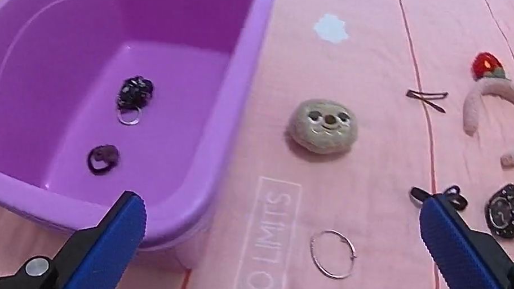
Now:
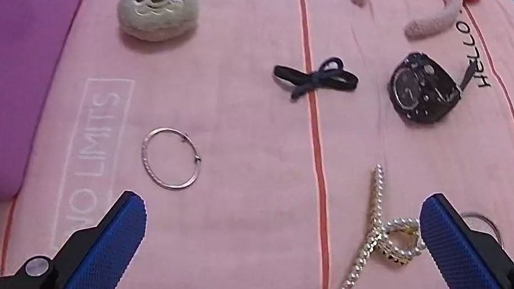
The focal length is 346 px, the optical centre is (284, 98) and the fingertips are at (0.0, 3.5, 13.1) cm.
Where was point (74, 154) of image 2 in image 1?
[251, 241]
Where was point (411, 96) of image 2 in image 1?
[502, 218]
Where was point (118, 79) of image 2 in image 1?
[289, 182]
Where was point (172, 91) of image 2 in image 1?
[334, 199]
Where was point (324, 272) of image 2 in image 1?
out of view
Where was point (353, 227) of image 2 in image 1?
out of view
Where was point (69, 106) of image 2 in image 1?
[243, 198]
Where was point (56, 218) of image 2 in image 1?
out of view
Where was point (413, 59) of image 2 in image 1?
[508, 191]
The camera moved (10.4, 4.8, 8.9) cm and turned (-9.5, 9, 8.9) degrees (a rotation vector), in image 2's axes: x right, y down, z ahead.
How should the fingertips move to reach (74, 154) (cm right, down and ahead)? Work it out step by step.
Same point in image 1: (251, 241)
Lens distortion: too large to triangulate
Estimated depth ~ 23.8 cm
Right of the camera ~ -16.8 cm
Down from the camera ~ 4.5 cm
From the fingertips = (right, down, depth) - fingertips = (-16.8, 4.5, 23.8) - (0.0, 3.5, 13.1) = (-16.8, 1.0, 10.7) cm
Between the fingers? no
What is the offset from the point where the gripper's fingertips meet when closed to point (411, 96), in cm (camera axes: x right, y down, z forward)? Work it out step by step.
Same point in image 1: (502, 218)
Lens distortion: too large to triangulate
Estimated depth ~ 30.4 cm
Right of the camera ~ 11.7 cm
Down from the camera ~ -0.2 cm
From the fingertips = (right, down, depth) - fingertips = (11.7, -0.2, 30.4) - (0.0, 3.5, 13.1) = (11.7, -3.7, 17.3) cm
Between the fingers? no
